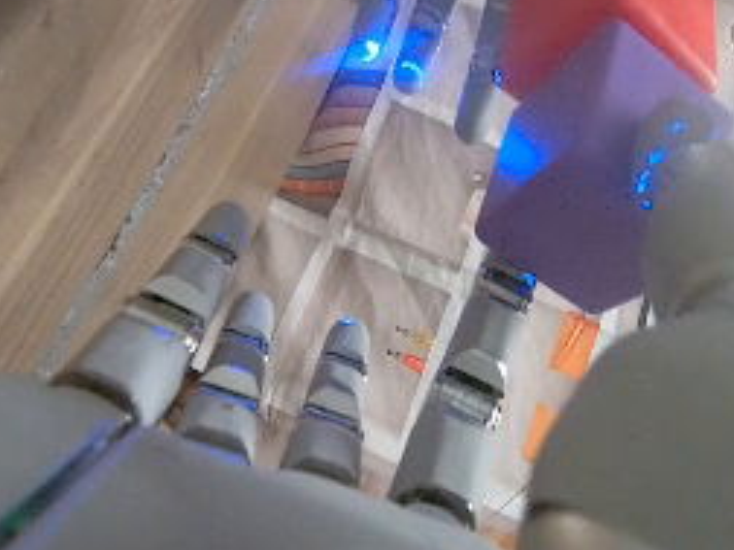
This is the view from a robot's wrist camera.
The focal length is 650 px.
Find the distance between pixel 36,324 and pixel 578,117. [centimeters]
30 cm

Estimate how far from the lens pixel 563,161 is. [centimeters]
13 cm

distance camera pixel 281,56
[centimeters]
55 cm

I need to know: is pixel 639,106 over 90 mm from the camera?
yes

